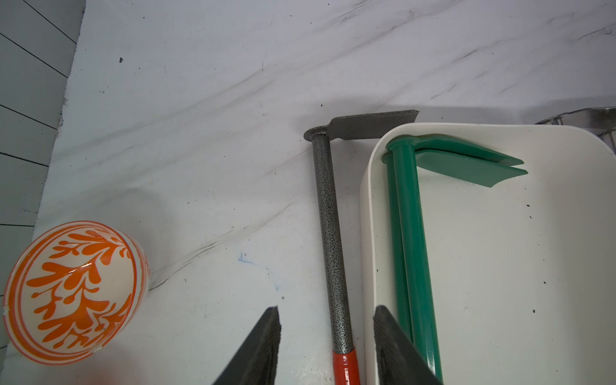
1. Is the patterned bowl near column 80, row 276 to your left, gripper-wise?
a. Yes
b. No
a. Yes
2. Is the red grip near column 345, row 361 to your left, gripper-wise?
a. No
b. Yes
a. No
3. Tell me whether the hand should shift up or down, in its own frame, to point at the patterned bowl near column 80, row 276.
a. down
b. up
a. down
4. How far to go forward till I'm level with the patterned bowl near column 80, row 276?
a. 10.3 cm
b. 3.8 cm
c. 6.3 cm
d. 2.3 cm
a. 10.3 cm
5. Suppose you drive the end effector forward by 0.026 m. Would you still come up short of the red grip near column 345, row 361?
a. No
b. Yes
b. Yes
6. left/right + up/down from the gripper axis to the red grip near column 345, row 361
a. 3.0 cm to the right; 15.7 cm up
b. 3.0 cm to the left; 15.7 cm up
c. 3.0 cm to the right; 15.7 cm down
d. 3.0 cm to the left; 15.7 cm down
c. 3.0 cm to the right; 15.7 cm down
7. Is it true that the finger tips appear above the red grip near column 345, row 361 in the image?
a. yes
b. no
a. yes
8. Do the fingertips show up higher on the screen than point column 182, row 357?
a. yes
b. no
a. yes
